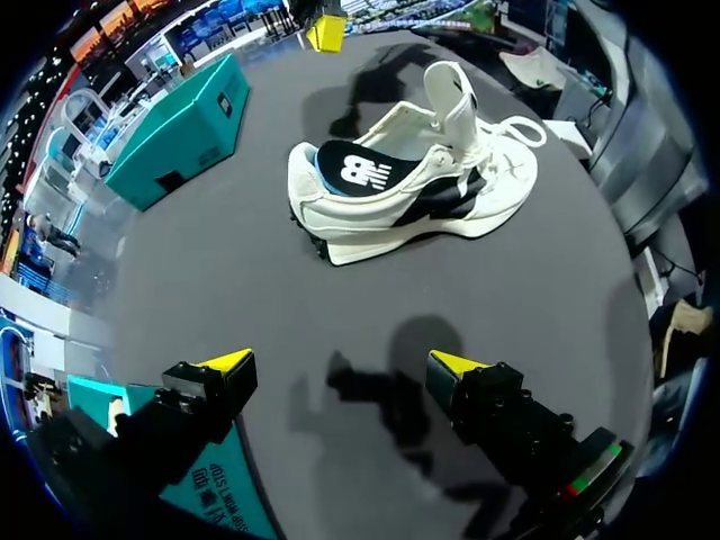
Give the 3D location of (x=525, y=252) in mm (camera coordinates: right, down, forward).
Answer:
(197, -19, 219)

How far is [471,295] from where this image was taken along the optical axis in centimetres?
21.7

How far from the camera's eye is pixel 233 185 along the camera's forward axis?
0.34 metres

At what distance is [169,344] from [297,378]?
217 mm

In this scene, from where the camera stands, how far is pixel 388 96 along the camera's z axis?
1.175 ft

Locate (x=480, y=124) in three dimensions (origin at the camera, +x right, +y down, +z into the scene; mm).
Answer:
(123, -139, 173)

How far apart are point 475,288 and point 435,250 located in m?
0.06

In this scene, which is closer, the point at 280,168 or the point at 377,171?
the point at 377,171

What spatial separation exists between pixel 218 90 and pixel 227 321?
1.463 feet

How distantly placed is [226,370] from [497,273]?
249 mm

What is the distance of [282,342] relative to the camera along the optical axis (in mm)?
236

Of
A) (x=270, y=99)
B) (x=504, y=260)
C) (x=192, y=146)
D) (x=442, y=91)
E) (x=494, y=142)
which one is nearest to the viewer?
(x=442, y=91)

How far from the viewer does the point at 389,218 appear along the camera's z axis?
7.59 inches

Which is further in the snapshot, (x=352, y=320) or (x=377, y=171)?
(x=352, y=320)

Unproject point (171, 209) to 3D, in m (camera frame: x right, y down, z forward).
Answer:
(-0.362, -0.119, 0.363)

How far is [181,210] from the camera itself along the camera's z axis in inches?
13.88

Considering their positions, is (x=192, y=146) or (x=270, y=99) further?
(x=270, y=99)

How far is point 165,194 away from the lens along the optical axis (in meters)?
0.38

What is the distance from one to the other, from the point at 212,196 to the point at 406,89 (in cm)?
41.6

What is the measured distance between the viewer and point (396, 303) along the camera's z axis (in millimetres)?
230

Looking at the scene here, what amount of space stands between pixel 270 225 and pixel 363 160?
0.16 meters

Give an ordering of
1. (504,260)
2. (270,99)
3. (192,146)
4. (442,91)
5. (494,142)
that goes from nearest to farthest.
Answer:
(442,91)
(494,142)
(504,260)
(192,146)
(270,99)

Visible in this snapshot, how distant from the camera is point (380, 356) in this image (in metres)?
0.21
